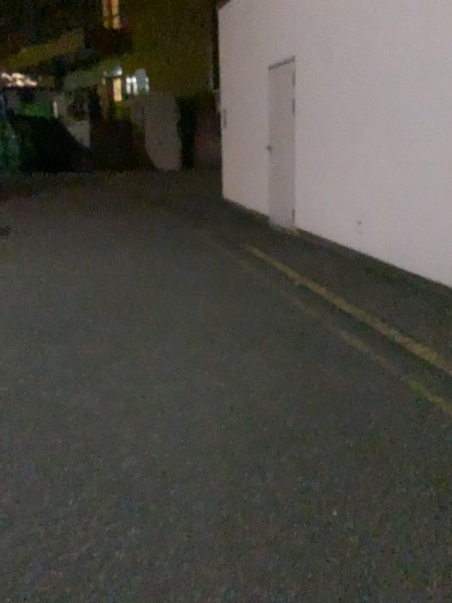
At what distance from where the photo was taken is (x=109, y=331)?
4711mm

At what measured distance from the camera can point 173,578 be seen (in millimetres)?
2152

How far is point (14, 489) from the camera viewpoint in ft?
8.78

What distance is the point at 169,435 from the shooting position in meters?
3.17

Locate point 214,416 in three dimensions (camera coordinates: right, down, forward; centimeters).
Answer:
(-6, 58, 338)

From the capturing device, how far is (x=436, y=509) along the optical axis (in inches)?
102

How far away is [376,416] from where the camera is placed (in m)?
3.40

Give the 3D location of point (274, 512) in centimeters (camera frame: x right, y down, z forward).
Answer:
(18, 79, 254)

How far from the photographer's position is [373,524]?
248 cm

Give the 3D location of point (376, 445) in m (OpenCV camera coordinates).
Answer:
(0.68, 0.65, 3.10)

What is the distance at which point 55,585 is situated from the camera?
2111 mm

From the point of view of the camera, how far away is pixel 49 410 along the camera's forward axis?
11.3 feet

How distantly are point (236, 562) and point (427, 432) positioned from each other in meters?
1.37
